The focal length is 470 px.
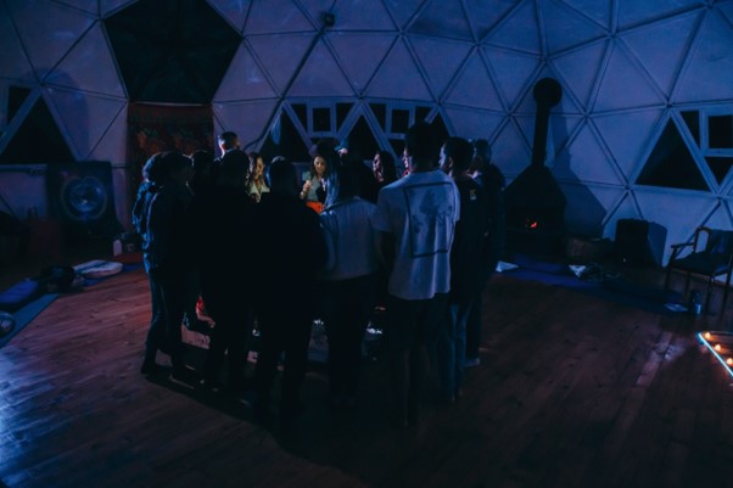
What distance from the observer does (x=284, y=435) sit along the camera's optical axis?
10.8 feet

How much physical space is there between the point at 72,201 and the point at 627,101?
10.5 meters

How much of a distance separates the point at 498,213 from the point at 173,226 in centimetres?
261

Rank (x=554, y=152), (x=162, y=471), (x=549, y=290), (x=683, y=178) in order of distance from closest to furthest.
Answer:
1. (x=162, y=471)
2. (x=549, y=290)
3. (x=683, y=178)
4. (x=554, y=152)

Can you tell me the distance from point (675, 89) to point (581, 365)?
244 inches

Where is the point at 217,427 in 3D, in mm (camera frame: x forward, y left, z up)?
(3373, 1069, -1318)

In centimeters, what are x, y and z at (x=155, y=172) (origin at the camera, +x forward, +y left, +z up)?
(370, 166, 56)

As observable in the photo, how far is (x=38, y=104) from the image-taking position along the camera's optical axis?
8.37m

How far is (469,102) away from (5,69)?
8582 mm

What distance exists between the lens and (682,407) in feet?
12.4

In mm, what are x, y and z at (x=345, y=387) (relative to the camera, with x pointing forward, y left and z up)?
(3654, 166, -1116)

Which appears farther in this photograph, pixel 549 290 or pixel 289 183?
pixel 549 290

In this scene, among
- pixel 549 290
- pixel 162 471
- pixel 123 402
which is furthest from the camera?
pixel 549 290

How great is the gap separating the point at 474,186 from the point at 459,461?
73.7 inches

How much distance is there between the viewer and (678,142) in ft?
27.2

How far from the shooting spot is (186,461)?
300 cm

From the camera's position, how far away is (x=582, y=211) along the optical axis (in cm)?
974

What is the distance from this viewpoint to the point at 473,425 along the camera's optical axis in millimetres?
3463

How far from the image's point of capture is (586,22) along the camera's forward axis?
29.6 feet

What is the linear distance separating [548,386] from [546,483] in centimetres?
132

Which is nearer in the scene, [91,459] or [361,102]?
[91,459]

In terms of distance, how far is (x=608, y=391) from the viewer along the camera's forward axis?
401cm

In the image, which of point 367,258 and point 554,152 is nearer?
point 367,258
